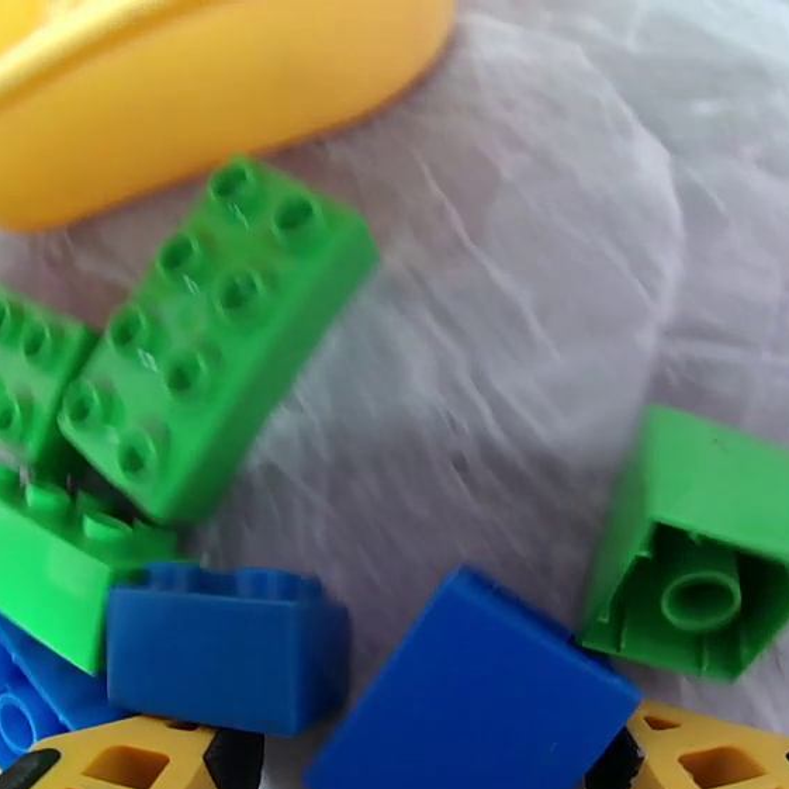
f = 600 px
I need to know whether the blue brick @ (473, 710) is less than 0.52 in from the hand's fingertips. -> no
